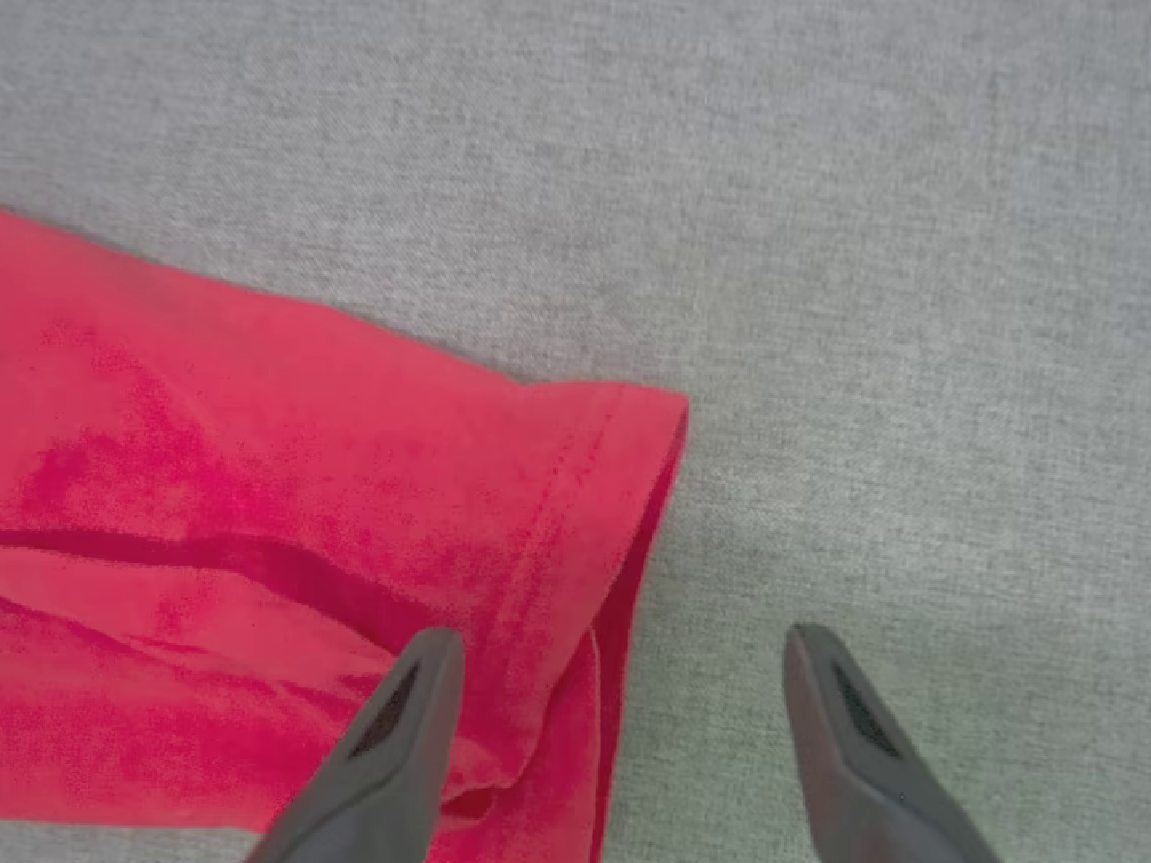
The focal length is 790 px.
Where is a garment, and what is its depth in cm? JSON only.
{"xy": [60, 482], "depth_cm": 14.8}
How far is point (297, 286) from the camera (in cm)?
17.2
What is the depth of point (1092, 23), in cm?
18.5
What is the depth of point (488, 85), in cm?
18.0
